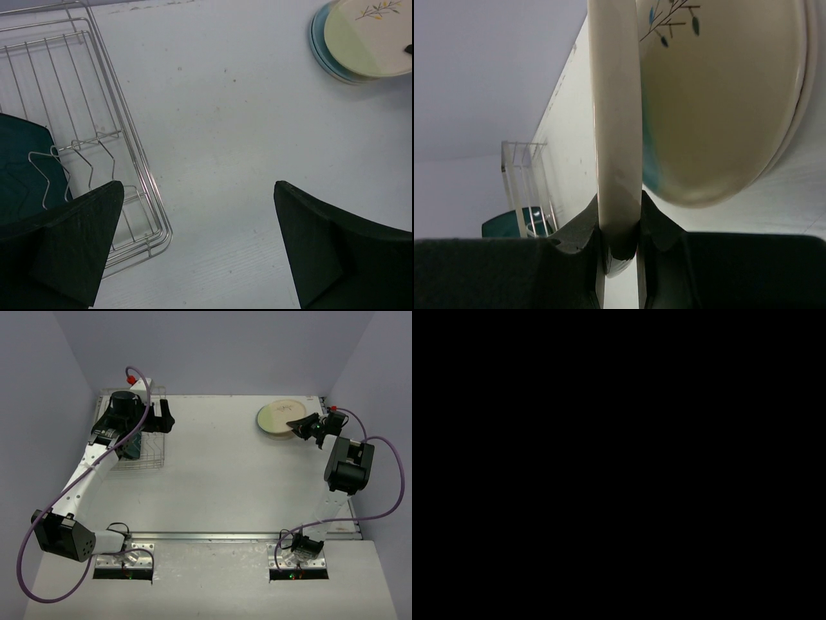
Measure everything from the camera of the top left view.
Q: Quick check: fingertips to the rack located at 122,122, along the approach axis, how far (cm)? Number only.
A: 23.6
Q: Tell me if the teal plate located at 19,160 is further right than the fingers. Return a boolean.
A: false
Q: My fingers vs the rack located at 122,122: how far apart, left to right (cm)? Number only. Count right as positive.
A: -13.9
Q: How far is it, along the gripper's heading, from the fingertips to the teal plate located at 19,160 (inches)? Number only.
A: 4.6
